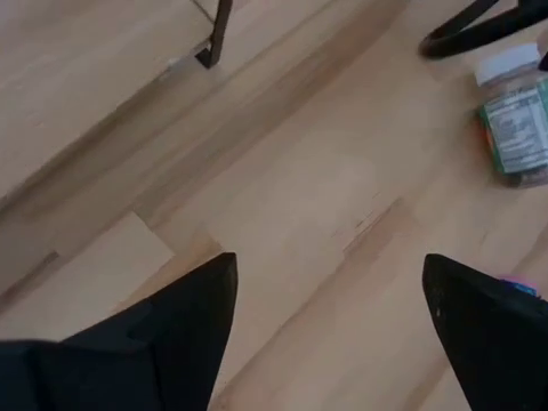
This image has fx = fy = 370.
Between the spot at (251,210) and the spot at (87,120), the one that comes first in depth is the spot at (87,120).
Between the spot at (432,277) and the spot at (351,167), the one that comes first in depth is the spot at (432,277).
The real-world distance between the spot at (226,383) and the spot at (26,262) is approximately 15.3 cm.
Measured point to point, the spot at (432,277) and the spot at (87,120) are 20.0 cm apart.
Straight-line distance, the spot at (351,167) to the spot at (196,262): 14.2 cm.
